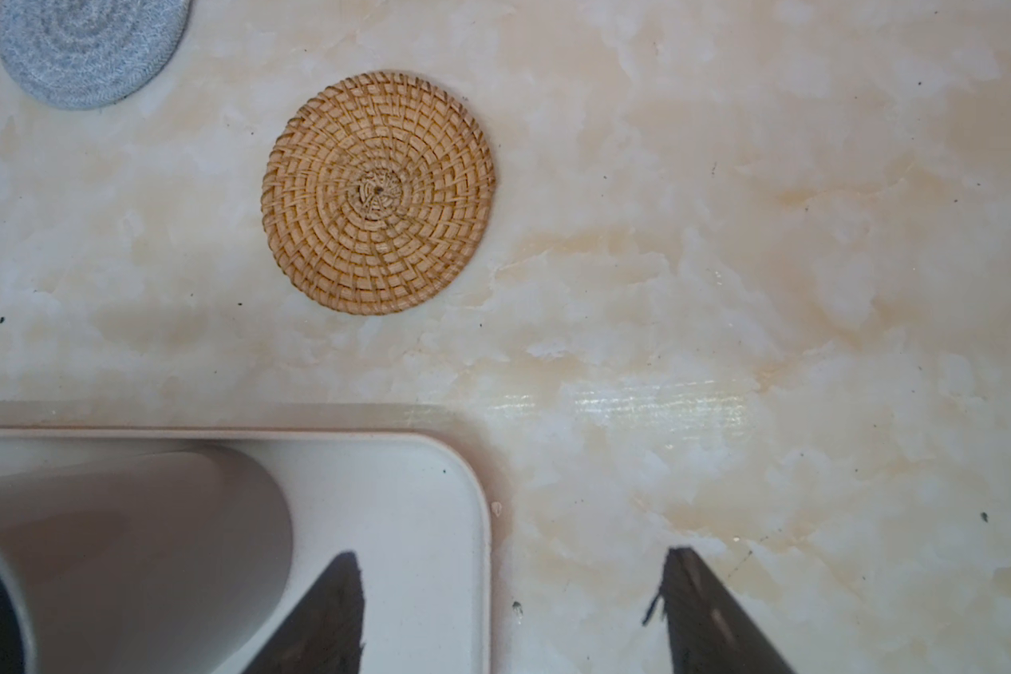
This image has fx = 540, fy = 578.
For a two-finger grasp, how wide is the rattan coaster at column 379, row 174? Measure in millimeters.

107 millimetres.

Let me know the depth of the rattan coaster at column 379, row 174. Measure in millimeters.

246 millimetres.

